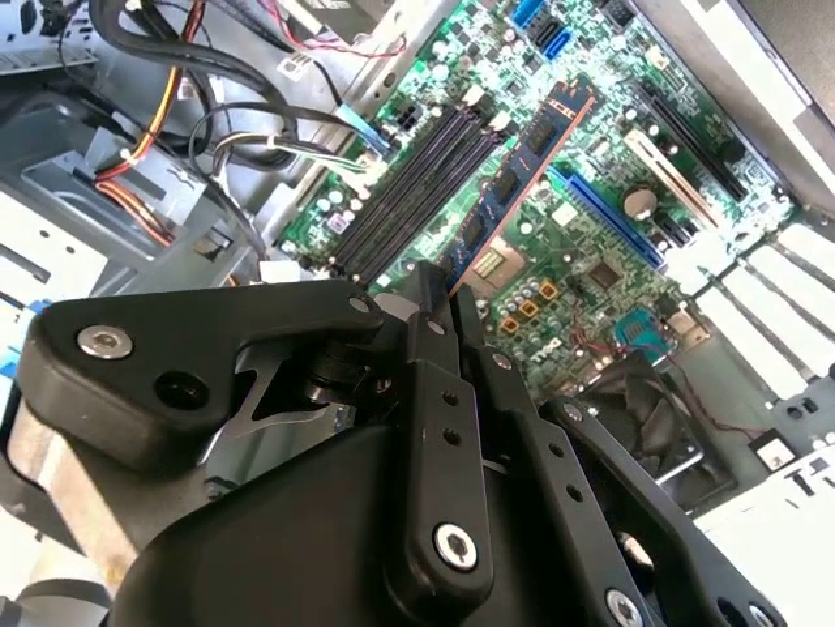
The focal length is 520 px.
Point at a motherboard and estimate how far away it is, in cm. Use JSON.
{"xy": [639, 203], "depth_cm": 32.3}
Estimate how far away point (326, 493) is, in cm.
7.0
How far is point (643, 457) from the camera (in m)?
0.277
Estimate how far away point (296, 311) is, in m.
0.098
